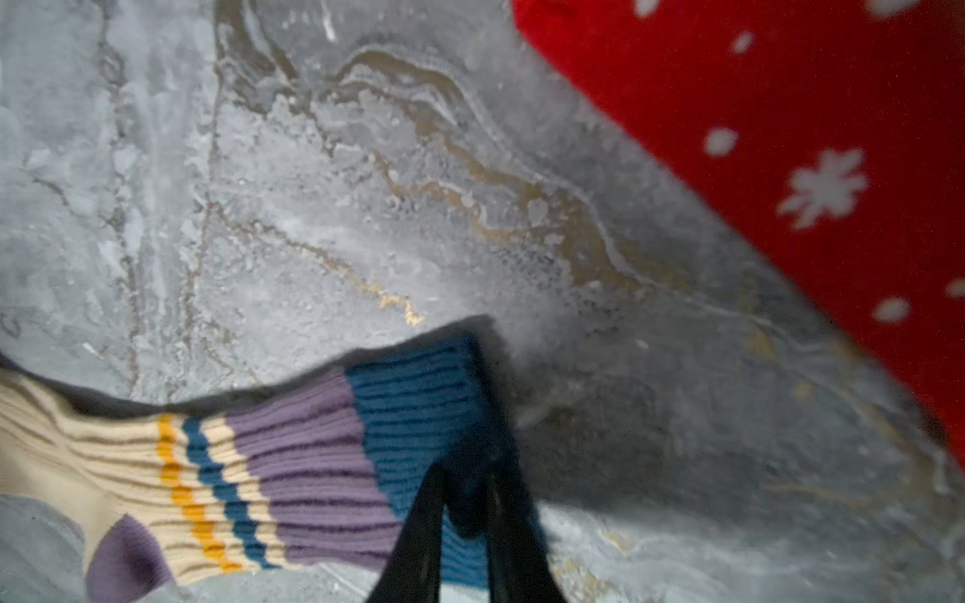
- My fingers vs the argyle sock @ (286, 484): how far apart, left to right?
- left: 65 mm
